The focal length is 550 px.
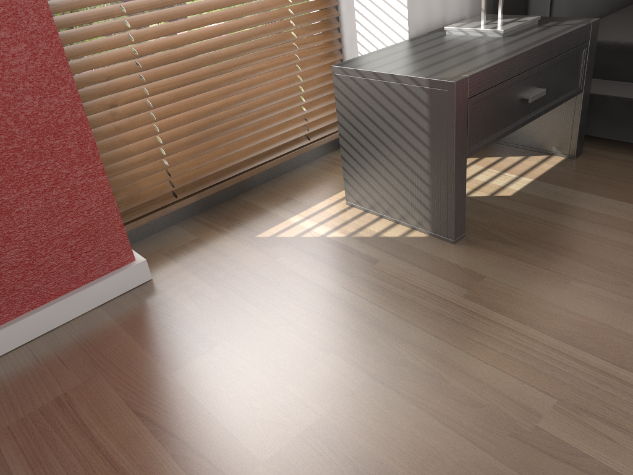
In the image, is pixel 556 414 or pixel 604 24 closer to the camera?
pixel 556 414

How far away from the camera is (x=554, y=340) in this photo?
3.55 ft

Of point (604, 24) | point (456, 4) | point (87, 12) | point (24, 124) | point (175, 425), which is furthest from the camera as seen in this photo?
point (604, 24)

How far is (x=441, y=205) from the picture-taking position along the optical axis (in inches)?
55.2

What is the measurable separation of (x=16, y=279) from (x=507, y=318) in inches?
42.8

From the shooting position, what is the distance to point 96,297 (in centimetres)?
137

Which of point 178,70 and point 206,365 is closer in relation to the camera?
point 206,365

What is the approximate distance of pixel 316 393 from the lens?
1.04 metres

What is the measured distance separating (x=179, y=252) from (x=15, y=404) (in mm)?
585

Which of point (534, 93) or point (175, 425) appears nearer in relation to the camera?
point (175, 425)

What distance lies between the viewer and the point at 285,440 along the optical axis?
954mm

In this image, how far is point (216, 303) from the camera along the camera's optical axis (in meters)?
1.32

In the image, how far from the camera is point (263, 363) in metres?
1.13

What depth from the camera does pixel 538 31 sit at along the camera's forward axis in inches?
60.6

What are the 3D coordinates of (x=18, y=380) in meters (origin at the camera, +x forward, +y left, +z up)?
(1.17, 0.64, -0.31)

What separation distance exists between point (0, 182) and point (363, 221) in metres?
0.91

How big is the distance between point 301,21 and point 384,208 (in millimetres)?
688

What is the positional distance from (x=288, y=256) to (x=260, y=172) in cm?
45

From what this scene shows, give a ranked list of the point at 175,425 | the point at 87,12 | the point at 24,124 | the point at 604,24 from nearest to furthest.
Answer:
1. the point at 175,425
2. the point at 24,124
3. the point at 87,12
4. the point at 604,24

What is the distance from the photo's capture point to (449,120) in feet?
4.17

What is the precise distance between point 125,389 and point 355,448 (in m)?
0.49

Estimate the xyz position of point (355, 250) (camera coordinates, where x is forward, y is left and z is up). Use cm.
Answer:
(146, -10, -3)

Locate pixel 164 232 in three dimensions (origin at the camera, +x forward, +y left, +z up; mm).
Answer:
(1678, 467, 14)
